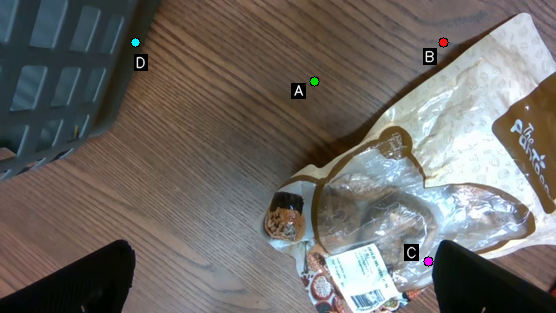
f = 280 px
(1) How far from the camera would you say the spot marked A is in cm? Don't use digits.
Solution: twenty-one centimetres
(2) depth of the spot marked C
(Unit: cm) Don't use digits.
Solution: twenty centimetres
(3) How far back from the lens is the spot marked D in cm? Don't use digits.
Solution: twenty-two centimetres
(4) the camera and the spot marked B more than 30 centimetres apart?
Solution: no
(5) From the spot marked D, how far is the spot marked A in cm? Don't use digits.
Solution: fourteen centimetres
